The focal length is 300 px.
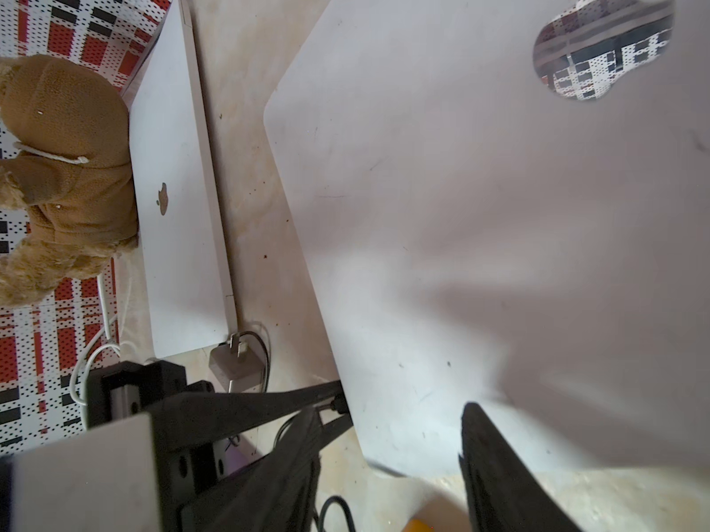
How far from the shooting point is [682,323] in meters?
0.070

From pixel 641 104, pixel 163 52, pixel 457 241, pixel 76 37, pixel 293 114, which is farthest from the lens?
pixel 76 37

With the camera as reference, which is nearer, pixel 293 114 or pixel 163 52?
pixel 293 114

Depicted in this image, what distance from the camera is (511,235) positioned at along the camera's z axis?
0.323 feet

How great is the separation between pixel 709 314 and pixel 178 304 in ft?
1.247

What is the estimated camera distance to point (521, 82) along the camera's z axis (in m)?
0.095

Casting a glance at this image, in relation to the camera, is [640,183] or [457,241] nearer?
[640,183]

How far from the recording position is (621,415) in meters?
0.080

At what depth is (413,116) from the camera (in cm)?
12.5

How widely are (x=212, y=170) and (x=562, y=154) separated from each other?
0.273 meters

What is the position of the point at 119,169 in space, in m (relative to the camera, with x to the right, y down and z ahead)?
(-0.311, -0.120, 0.432)

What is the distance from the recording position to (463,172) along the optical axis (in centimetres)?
11.0

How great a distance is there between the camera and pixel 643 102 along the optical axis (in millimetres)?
73

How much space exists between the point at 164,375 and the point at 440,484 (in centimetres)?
15.6

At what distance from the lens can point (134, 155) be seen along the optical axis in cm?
42.4

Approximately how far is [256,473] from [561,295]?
98 millimetres

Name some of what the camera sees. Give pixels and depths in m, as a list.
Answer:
- plug (338, 401): 0.172 m

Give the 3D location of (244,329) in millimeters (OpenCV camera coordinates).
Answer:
(-91, 49, 264)
